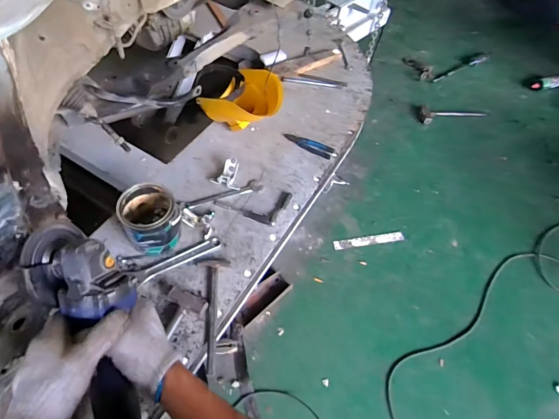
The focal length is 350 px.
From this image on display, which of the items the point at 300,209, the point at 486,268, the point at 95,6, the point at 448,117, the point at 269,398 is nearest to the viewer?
the point at 95,6

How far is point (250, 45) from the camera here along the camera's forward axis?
5.624 feet

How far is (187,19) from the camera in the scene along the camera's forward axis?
1.064m

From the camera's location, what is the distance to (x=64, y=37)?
0.652m

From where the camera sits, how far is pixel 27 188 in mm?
464

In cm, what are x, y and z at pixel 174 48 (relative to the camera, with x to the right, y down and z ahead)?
(-56.5, -87.1, 185.6)

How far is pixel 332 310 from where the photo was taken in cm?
158.1

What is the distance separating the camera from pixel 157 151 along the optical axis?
182.2cm

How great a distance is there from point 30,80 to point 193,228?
588 millimetres

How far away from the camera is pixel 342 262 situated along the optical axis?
1708 mm

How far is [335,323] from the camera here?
154.1cm

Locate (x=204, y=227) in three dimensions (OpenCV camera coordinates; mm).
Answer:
(-238, 58, 1099)

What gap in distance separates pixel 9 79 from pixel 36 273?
22.7 cm

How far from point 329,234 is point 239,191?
710 mm

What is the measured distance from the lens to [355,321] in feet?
5.133

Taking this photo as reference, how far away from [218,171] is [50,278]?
0.876 metres

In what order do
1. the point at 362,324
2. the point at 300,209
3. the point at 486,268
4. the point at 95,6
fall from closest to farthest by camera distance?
the point at 95,6
the point at 300,209
the point at 362,324
the point at 486,268

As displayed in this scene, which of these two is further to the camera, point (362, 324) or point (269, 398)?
point (362, 324)

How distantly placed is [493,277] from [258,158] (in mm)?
1351

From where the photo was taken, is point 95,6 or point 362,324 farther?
point 362,324

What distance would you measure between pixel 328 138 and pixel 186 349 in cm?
92.4

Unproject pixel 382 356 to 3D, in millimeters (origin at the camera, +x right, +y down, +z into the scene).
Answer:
(420, 605, 1471)

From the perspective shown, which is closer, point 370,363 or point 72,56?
point 72,56
